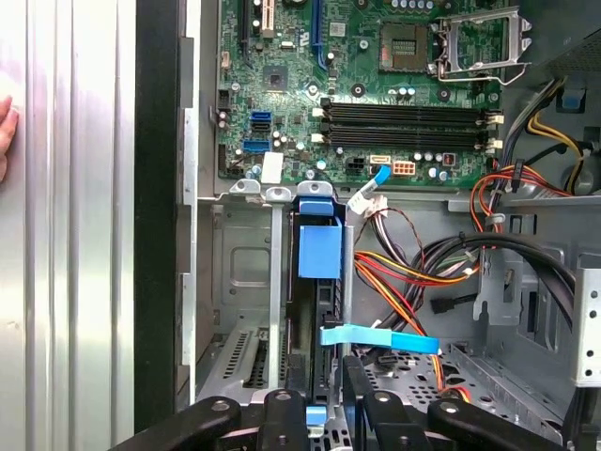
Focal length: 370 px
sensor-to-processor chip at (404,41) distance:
32.6cm
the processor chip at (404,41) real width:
4.2cm
